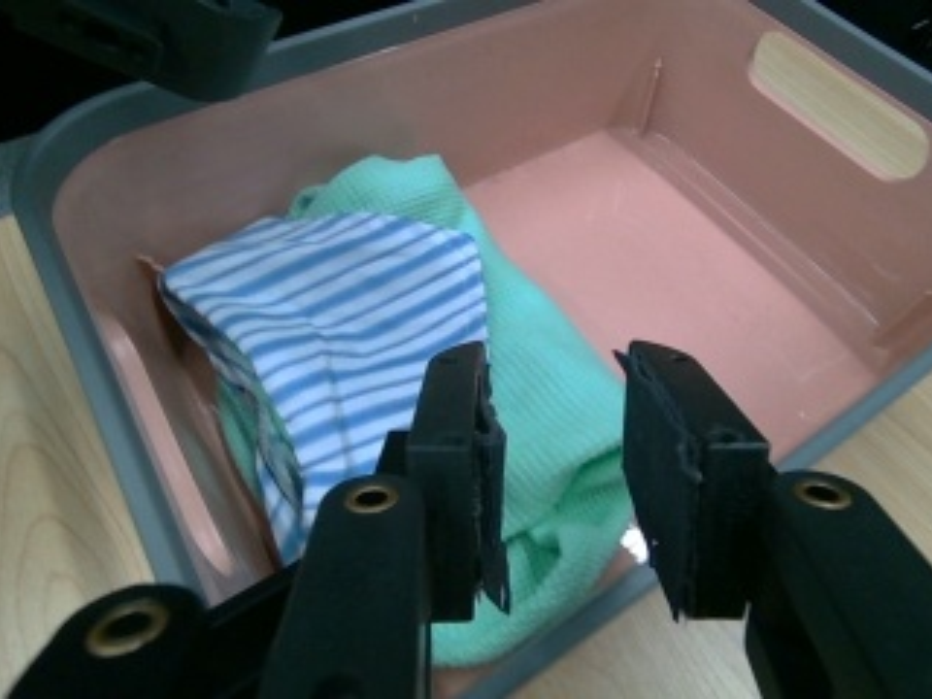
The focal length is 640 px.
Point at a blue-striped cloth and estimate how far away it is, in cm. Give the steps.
Position in the image: (321, 301)
Endpoints: (245, 404), (483, 295)
Size in the image = sqrt((483 - 245)**2 + (404 - 295)**2) = 262 px
Actual size ~ 8.7 cm
Depth = focal length * actual size / size in the image = 640 * 8.7 / 262 = 21.3 cm
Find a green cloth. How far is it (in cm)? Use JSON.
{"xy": [557, 391], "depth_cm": 20.6}
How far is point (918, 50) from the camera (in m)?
1.34
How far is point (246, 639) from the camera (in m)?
0.06
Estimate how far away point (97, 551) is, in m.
0.20
